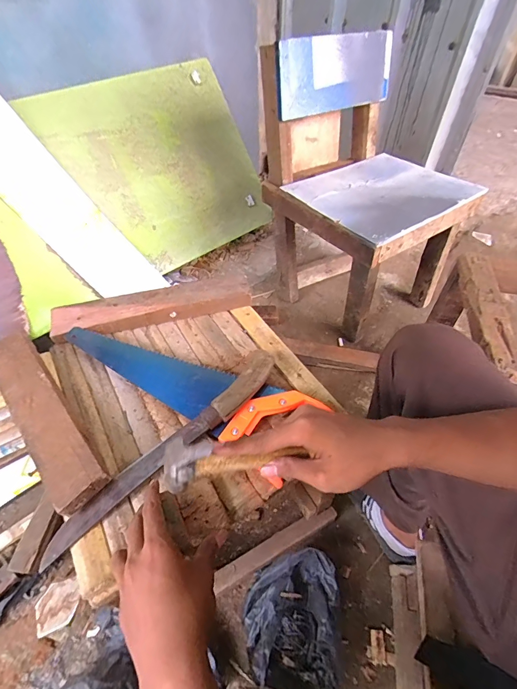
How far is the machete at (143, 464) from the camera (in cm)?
44.8
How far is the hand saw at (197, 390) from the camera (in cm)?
52.1
